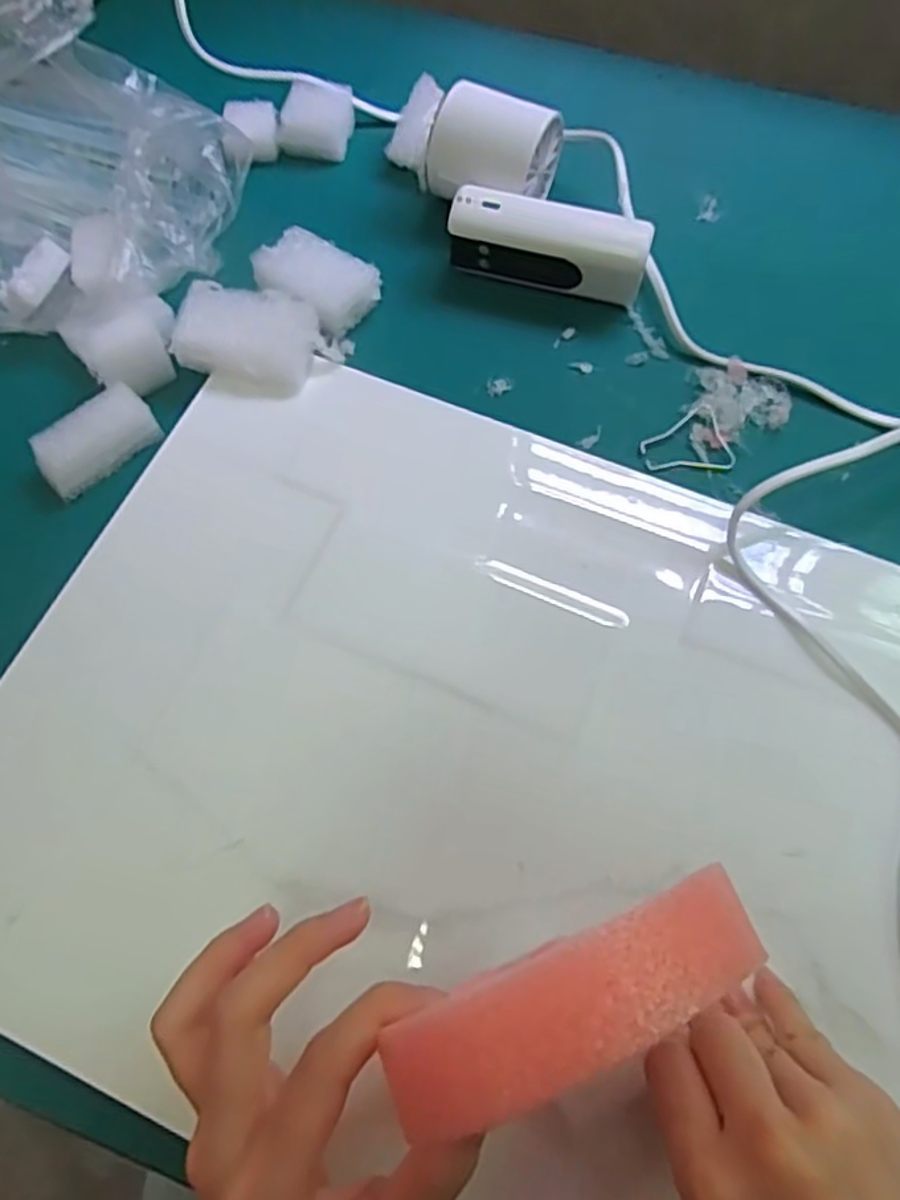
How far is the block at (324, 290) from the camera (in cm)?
38.8
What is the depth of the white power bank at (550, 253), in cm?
38.4
